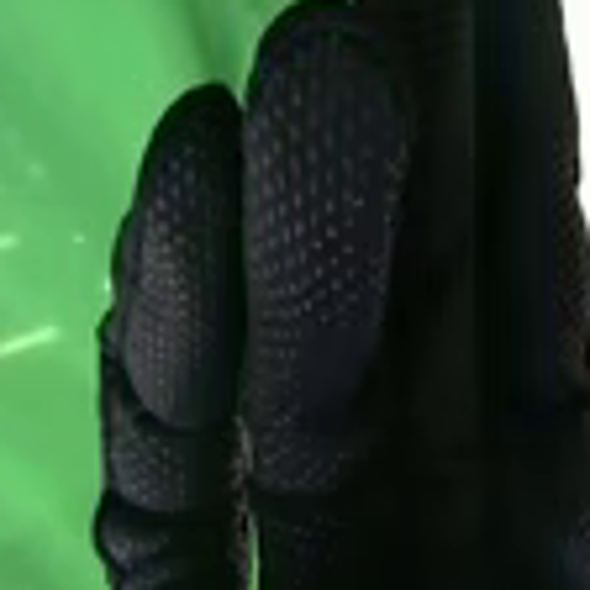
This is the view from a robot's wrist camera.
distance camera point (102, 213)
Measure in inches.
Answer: Approximately 47.7 inches.
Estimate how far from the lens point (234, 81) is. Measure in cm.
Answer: Approximately 128.4 centimetres.
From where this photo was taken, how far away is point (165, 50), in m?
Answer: Approximately 1.225 metres.
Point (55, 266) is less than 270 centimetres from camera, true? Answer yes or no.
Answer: Yes.
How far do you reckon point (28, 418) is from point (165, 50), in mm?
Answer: Approximately 469 millimetres.
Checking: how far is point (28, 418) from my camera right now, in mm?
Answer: Approximately 1196 millimetres.
